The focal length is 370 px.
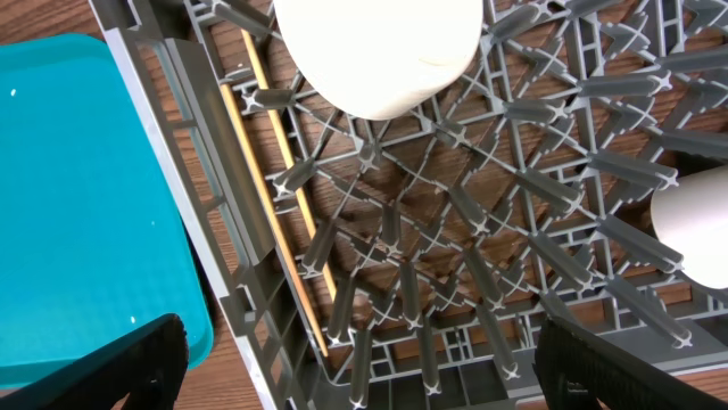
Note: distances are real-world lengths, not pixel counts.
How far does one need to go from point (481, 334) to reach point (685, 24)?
0.895 ft

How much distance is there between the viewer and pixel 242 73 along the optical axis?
0.864ft

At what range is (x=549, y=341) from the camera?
0.091 metres

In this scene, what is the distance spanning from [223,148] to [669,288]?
373 millimetres

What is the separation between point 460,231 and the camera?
0.307 m

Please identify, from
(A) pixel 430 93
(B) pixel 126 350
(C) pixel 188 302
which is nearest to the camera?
(B) pixel 126 350

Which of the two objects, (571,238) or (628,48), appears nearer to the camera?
(628,48)

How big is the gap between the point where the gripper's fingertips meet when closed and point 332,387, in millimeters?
264

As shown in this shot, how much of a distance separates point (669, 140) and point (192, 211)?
1.059ft

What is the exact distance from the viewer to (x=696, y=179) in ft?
0.760

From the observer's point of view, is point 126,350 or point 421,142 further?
point 421,142

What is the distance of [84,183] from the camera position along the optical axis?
32.4cm

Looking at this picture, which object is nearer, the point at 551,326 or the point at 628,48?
the point at 551,326

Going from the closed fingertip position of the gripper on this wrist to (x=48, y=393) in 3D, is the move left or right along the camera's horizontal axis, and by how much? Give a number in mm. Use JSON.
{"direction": "left", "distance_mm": 49}

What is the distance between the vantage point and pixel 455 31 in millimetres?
186

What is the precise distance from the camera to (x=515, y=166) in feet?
0.926

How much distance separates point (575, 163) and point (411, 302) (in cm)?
16.0

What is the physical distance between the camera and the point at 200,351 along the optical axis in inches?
13.78

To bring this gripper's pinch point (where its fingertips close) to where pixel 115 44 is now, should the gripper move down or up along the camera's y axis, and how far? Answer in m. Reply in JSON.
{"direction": "up", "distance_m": 0.118}

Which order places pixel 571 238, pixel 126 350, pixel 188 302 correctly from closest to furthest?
pixel 126 350
pixel 571 238
pixel 188 302

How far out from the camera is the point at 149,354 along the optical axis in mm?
80

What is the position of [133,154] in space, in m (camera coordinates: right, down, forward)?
(-0.194, -0.042, 0.313)

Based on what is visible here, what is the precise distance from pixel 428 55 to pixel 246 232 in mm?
168

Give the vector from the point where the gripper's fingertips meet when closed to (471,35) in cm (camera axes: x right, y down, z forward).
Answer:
(5.8, -12.2, 9.7)

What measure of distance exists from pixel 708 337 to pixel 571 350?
12.09 inches

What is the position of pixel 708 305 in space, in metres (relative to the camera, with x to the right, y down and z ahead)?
(0.285, 0.084, 0.301)

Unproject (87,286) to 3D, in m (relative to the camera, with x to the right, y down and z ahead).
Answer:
(-0.264, 0.080, 0.352)
